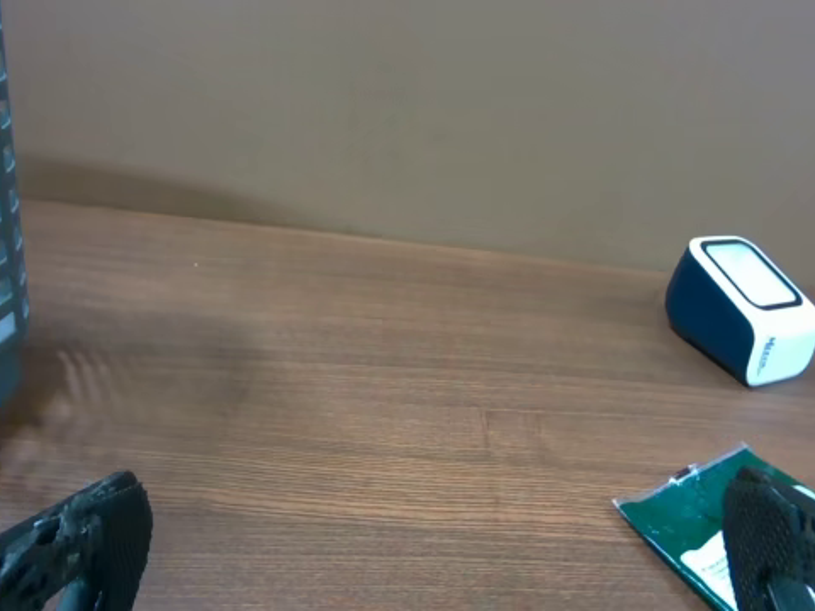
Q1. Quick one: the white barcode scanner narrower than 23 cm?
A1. yep

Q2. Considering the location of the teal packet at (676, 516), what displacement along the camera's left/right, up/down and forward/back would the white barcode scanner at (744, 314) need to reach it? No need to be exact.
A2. 11 cm to the left, then 12 cm down, then 12 cm back

